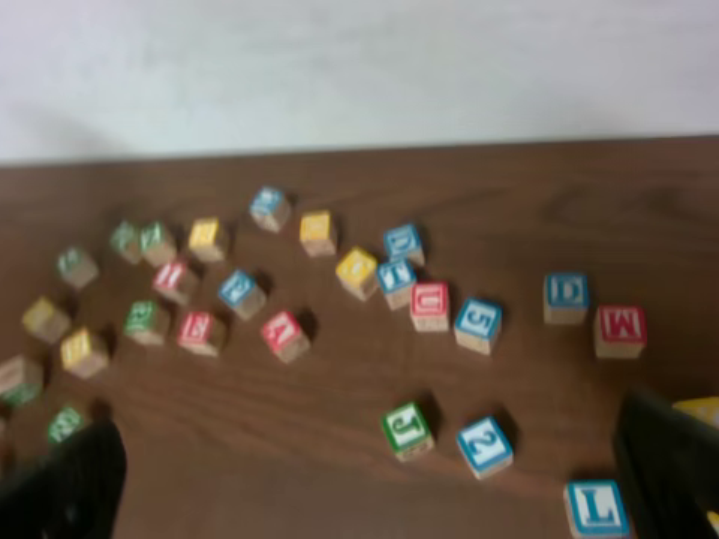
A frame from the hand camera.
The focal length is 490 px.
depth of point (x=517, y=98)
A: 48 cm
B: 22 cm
A
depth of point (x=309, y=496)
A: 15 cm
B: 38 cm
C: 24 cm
B
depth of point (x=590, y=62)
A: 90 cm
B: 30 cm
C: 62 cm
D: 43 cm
D
